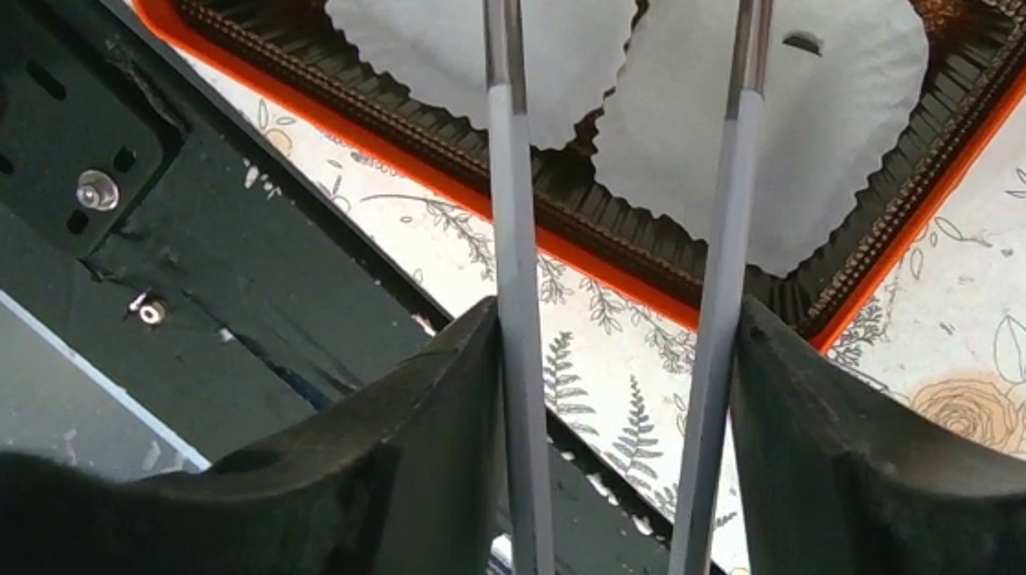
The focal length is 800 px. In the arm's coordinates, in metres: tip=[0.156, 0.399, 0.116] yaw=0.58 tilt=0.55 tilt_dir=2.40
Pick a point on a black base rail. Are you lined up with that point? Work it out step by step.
Black base rail: at (232, 267)
Where the gripper would land: (673, 158)
Gap right in the image: about -0.160 m
Gap up in the image: about -0.048 m
Image right, in the arm's axes = (cos(yaw), sin(yaw)) = (cos(0.58), sin(0.58)) = (0.836, 0.548)
Image up, in the arm's axes = (-sin(yaw), cos(yaw)) = (-0.548, 0.836)
Move = gap right * image right + gap up * image up = -0.160 * (0.836, 0.548) + (-0.048) * (-0.548, 0.836) = (-0.107, -0.128) m
New position = tip + move = (0.156, 0.399) + (-0.107, -0.128) = (0.049, 0.271) m
Distance to move = sqrt((-0.107)^2 + (-0.128)^2) = 0.167 m
Lined up (within 0.02 m)? 0.167 >= 0.02, so no
